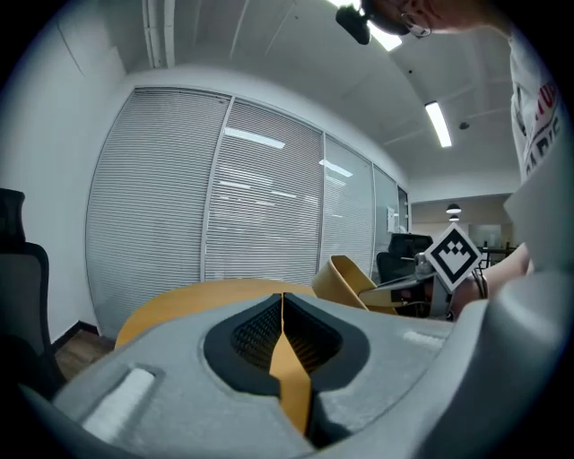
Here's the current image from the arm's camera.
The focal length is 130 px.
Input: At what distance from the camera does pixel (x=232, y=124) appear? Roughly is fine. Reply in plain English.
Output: From the viewpoint of this photo, pixel (x=232, y=124) is 100 centimeters away.
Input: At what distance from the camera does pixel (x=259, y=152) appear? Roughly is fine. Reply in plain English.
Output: From the viewpoint of this photo, pixel (x=259, y=152) is 112 centimeters away.
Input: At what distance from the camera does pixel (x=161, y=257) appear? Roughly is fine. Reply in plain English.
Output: From the viewpoint of this photo, pixel (x=161, y=257) is 78 centimeters away.
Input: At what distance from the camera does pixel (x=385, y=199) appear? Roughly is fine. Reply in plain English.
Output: From the viewpoint of this photo, pixel (x=385, y=199) is 210 centimeters away.
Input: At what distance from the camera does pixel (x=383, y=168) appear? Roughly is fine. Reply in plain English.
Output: From the viewpoint of this photo, pixel (x=383, y=168) is 216 centimeters away.
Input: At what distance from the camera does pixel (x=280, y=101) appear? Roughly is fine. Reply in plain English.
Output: From the viewpoint of this photo, pixel (x=280, y=101) is 121 centimeters away.
